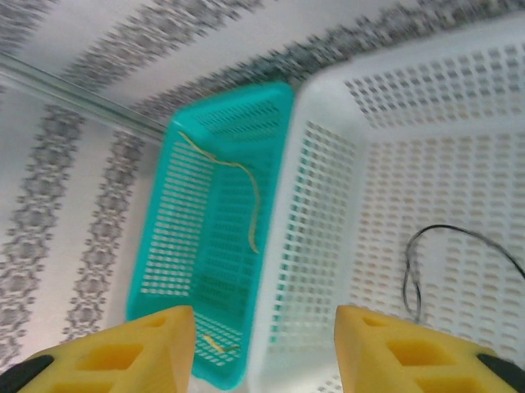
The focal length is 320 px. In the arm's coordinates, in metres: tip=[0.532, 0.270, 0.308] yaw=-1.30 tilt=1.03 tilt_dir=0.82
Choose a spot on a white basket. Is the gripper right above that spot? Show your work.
White basket: pixel (407, 141)
Going straight down, the gripper lands at: (467, 320)
Gap right in the image ≈ -0.018 m
Gap up in the image ≈ 0.192 m
Image right, in the arm's axes = (cos(yaw), sin(yaw)) = (cos(-1.30), sin(-1.30)) = (0.267, -0.964)
Image up, in the arm's axes = (-sin(yaw), cos(yaw)) = (0.964, 0.267)
Move = gap right · image right + gap up · image up = -0.018 · (0.267, -0.964) + 0.192 · (0.964, 0.267) = (0.180, 0.069) m
Goal = tip + move = (0.532, 0.270) + (0.180, 0.069) = (0.712, 0.339) m
Length of the move = √(0.180² + 0.069²) = 0.193 m
Lined up (within 0.02 m)? 0.193 ≥ 0.02, so no
